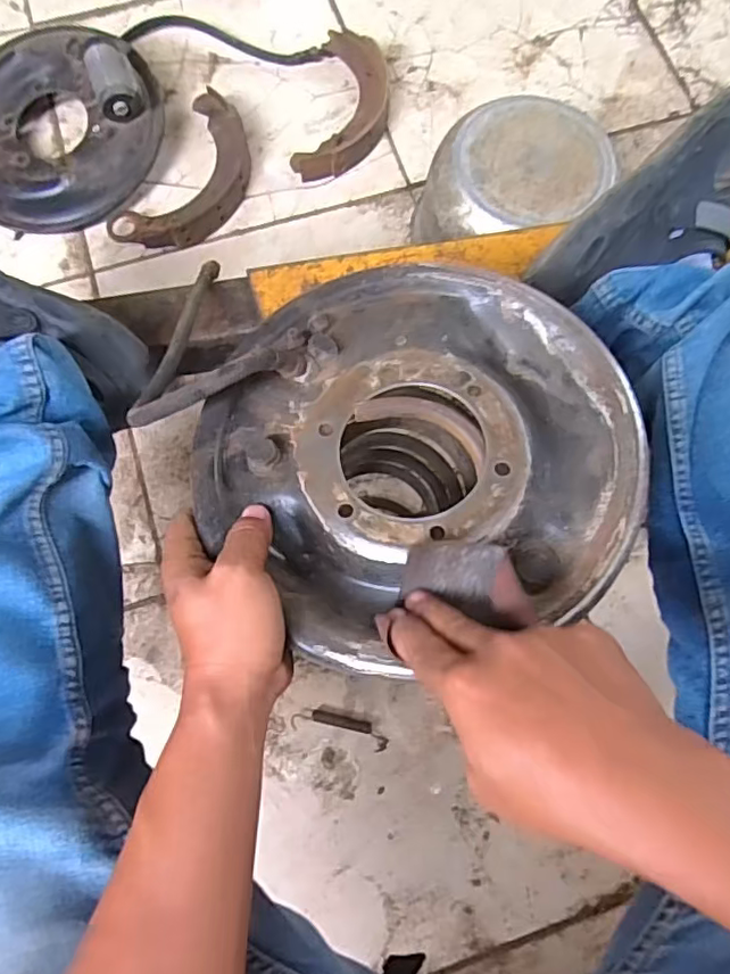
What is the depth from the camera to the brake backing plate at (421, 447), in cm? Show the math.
Opposite edges: (191, 473), (648, 473)
True span across the view ≈ 28.0 cm
Apparent span = 648 - 191 = 457 px
Focal length ≈ 650 px
Depth = focal length · true span / apparent span = 650 · 28.0 / 457 = 39.8 cm
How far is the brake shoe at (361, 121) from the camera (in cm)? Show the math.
Opposite edges: (363, 35), (319, 181)
True span across the view ≈ 19.2 cm
Apparent span = √((363 - 319)² + (181 - 35)²) = 152 px
Depth = focal length · true span / apparent span = 650 · 19.2 / 152 = 82.1 cm
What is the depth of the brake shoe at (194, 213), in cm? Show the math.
Opposite edges: (225, 98), (121, 243)
True span across the view ≈ 21.6 cm
Apparent span = √((225 - 121)² + (243 - 98)²) = 178 px
Depth = focal length · true span / apparent span = 650 · 21.6 / 178 = 78.9 cm
